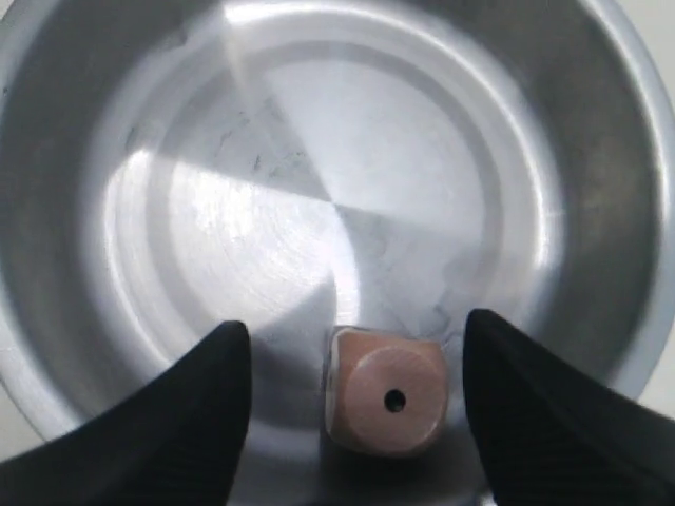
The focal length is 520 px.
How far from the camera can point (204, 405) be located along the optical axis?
0.087 m

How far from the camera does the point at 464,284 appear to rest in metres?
0.169

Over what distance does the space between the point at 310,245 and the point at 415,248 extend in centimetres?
3.4

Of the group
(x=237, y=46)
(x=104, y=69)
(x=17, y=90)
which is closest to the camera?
(x=17, y=90)

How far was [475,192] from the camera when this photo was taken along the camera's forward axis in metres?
0.173

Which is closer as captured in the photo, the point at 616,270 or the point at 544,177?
the point at 616,270

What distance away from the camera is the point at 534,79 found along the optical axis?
163 mm

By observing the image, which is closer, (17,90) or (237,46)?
(17,90)

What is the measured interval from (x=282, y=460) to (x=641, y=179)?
0.124 m

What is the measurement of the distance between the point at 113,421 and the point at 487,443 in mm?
71

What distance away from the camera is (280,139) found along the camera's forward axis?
17.1cm

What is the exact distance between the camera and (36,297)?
13.0 cm

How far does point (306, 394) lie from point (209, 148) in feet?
0.273

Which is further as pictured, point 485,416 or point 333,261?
point 333,261

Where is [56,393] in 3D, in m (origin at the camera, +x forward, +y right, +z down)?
(0.117, -0.062, 0.036)

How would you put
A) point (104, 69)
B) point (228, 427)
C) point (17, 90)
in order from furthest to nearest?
1. point (104, 69)
2. point (17, 90)
3. point (228, 427)

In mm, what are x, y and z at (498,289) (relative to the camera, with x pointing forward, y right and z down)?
(168, 52, 19)

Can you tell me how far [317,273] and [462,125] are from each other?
0.229 feet

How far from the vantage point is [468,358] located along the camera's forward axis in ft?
0.375

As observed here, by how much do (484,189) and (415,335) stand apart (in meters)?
0.054

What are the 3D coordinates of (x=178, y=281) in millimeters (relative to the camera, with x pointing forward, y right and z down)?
(160, -48, 15)

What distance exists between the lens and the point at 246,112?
0.561ft

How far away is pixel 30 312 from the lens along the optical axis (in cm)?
12.6
